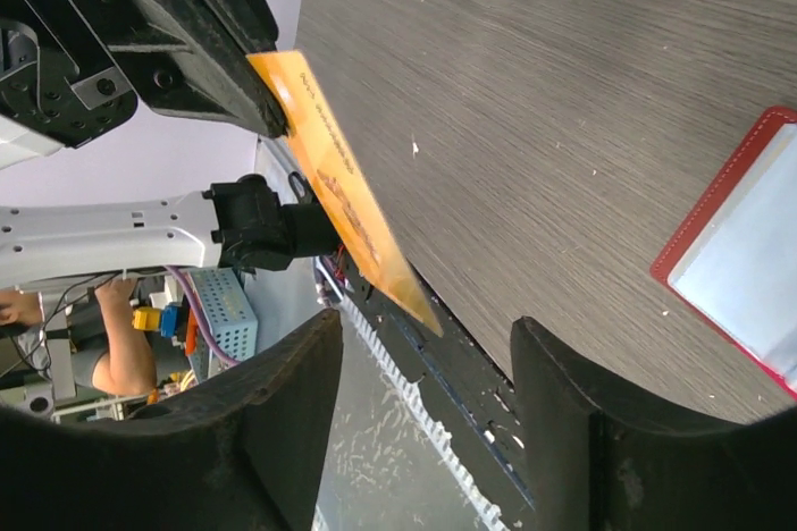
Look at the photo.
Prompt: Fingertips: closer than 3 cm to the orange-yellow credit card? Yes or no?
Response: no

